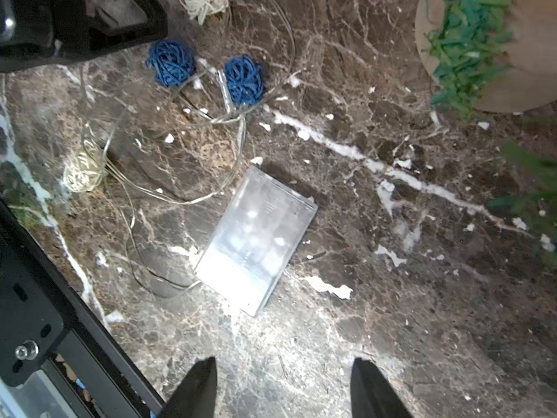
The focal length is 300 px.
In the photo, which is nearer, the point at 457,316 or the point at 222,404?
the point at 457,316

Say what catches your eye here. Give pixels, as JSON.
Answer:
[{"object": "clear battery box", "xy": [256, 241]}]

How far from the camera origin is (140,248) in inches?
8.67

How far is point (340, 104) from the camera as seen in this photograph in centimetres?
19.8

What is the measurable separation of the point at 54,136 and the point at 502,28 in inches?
11.66

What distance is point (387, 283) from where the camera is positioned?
0.618 feet

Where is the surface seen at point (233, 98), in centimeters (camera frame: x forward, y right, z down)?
(20.9, -3.2, -7.3)

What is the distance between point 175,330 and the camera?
21.3cm

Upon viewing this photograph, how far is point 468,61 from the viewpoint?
0.421 ft

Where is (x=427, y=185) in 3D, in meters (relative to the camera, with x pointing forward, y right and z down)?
(0.186, 0.095, -0.014)

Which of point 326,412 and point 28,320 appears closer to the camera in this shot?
point 326,412

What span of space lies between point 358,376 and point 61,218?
0.804ft

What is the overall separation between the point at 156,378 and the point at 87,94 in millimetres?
208

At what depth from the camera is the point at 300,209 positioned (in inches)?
7.88

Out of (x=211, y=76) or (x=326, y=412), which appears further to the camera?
(x=211, y=76)

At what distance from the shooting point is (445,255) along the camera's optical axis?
0.600 ft

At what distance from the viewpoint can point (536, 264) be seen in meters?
0.173
